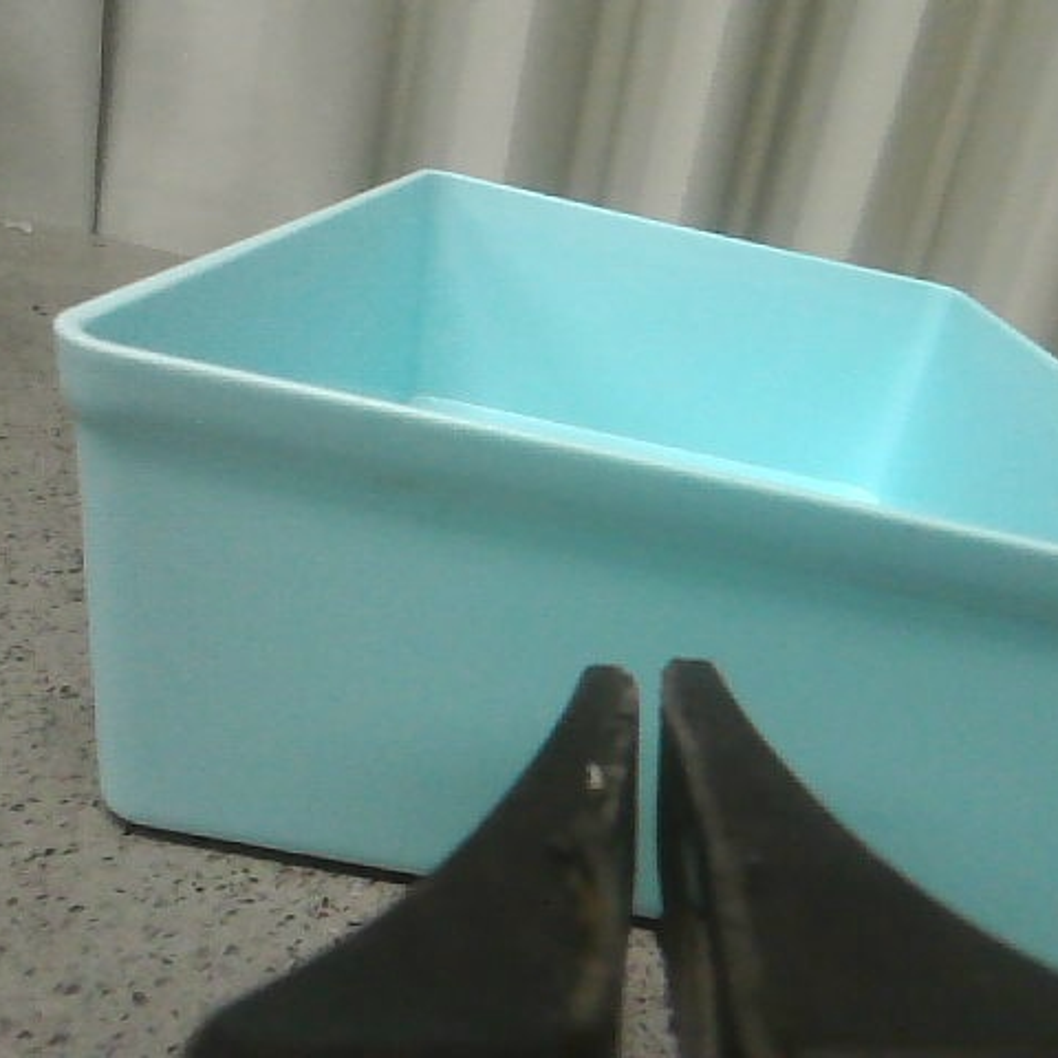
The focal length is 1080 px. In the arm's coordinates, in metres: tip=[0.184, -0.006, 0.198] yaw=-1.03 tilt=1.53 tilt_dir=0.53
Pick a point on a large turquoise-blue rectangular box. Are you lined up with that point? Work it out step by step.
Large turquoise-blue rectangular box: pixel (448, 441)
Going straight down, the gripper lands: below the image
Gap right in the image ≈ -0.034 m
Gap up in the image ≈ 0.078 m
Image right, in the arm's axes = (cos(yaw), sin(yaw)) = (cos(-1.03), sin(-1.03)) = (0.515, -0.857)
Image up, in the arm's axes = (-sin(yaw), cos(yaw)) = (0.857, 0.515)
Move = gap right × image right + gap up × image up = -0.034 × (0.515, -0.857) + 0.078 × (0.857, 0.515) = (0.049, 0.069) m
Target = tip + move = (0.184, -0.006) + (0.049, 0.069) = (0.233, 0.063) m
Distance to move = √(0.049² + 0.069²) = 0.085 m
Lined up (within 0.02 m)? 0.085 ≥ 0.02, so no
